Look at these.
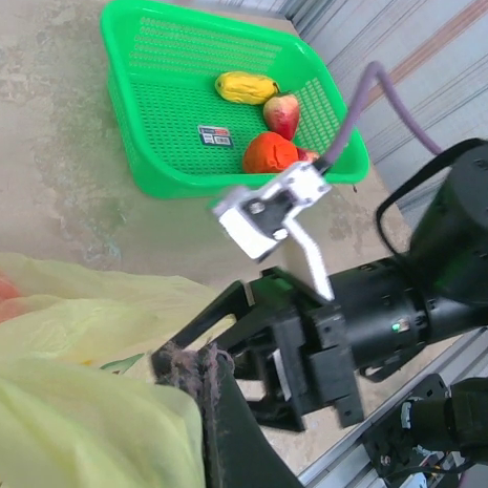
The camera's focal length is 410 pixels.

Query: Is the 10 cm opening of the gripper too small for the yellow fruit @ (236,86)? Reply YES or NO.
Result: NO
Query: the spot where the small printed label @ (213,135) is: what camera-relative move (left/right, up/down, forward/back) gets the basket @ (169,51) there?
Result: right 6 cm / down 11 cm / forward 3 cm
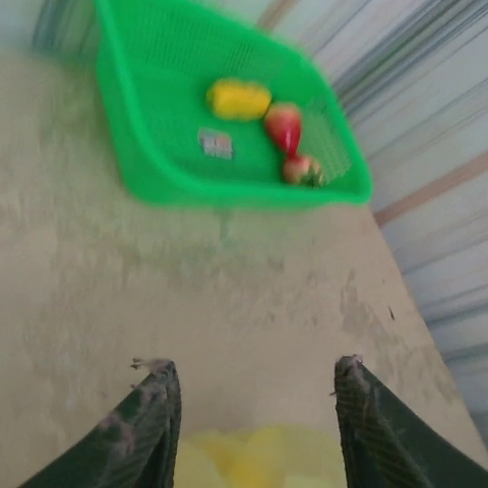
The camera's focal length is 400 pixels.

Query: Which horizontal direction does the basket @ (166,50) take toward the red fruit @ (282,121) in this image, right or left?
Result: right
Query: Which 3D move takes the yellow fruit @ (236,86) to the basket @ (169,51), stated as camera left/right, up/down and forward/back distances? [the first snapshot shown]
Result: left 10 cm / up 3 cm / back 5 cm
